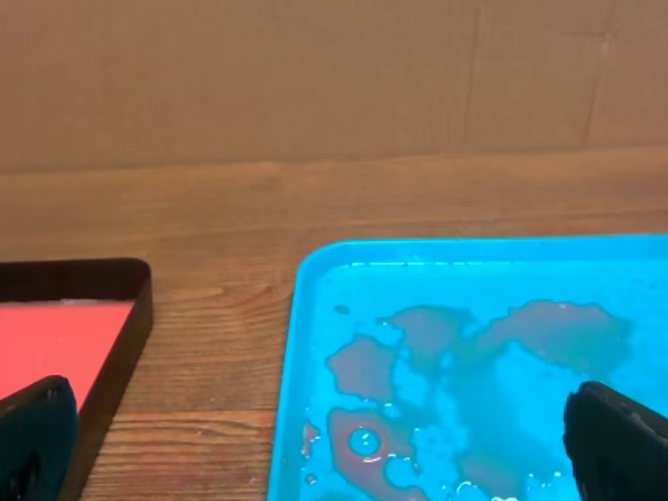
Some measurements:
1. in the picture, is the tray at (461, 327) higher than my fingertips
Yes
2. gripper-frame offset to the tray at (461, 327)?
Right: 3.8 inches; down: 5.6 inches; forward: 8.2 inches
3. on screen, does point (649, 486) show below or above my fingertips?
Below
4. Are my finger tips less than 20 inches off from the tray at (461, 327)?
Yes
